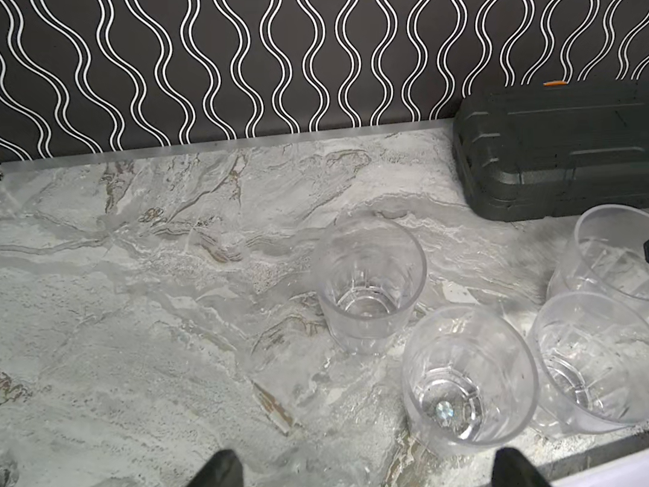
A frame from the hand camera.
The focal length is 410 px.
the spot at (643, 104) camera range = 40.0cm.
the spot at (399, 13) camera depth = 44.2cm.
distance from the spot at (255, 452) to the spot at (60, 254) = 27.0cm.
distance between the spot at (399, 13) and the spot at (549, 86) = 18.4cm.
